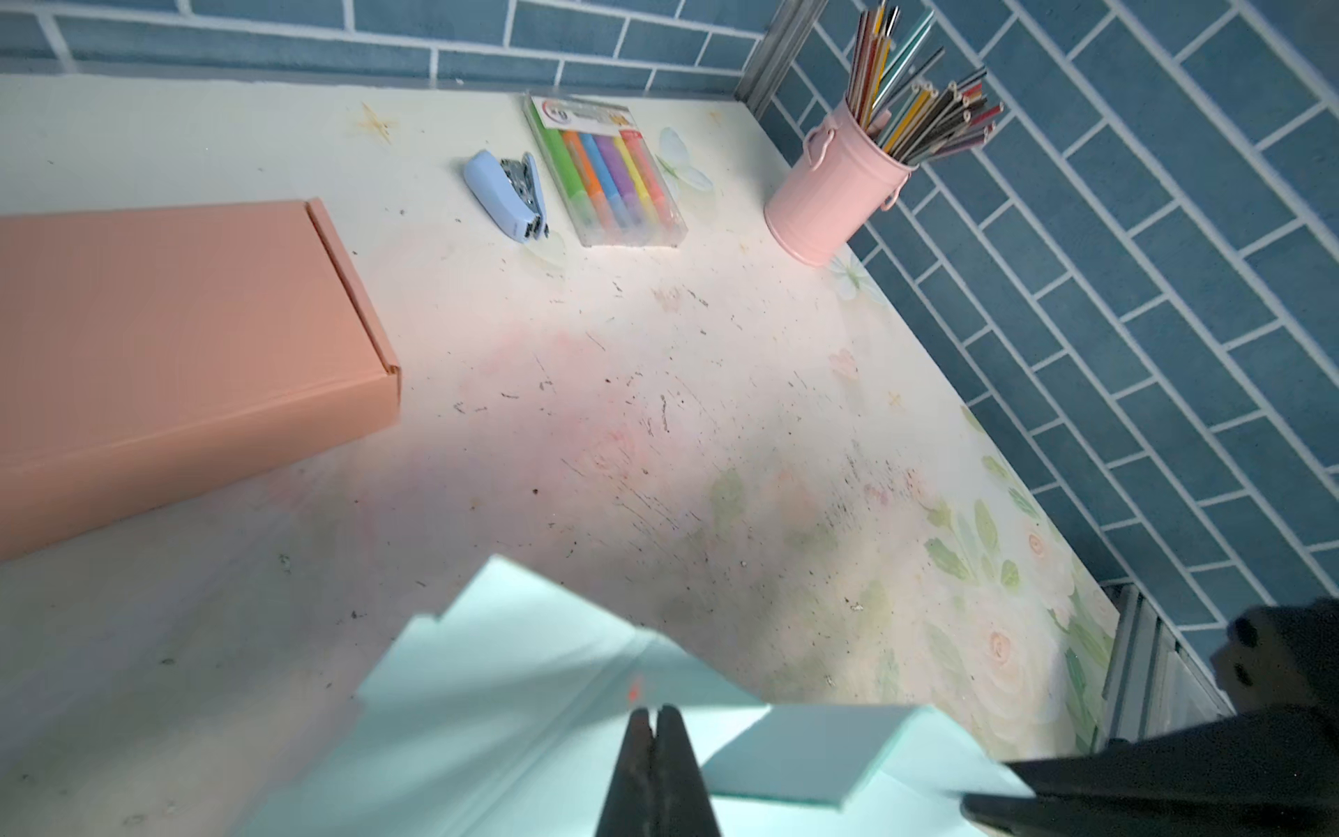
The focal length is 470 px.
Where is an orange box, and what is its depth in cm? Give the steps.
Position in the image: (197, 353)
Opposite edges: (185, 207), (201, 492)
Size in pixels = sqrt((201 - 185)^2 + (492 - 207)^2) = 285 px
Physical size: about 12.0 cm
Distance = focal length * physical size / size in pixels = 470 * 12.0 / 285 = 19.8 cm
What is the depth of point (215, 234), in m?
0.213
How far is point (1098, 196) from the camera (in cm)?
45.6
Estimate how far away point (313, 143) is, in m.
0.304
